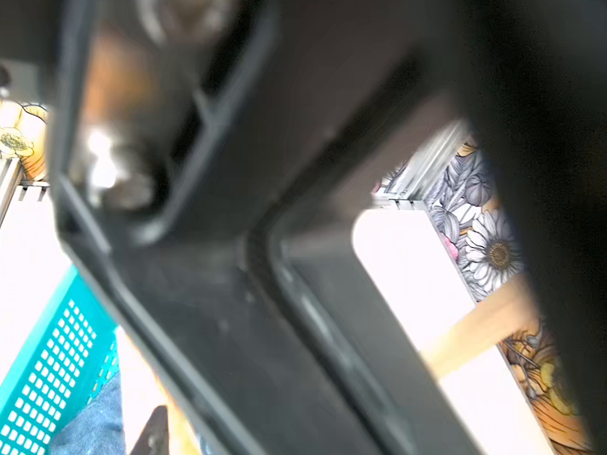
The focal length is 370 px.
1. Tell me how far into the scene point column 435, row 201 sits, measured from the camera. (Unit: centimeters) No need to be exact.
Looks like 73 centimeters.
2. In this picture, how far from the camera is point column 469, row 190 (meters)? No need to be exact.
Roughly 0.66 meters from the viewpoint.
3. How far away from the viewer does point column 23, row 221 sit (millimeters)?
Approximately 467 millimeters.
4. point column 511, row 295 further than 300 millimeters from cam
no
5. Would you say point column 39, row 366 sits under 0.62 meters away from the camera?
yes
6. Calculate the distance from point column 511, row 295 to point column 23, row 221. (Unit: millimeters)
approx 570 millimeters
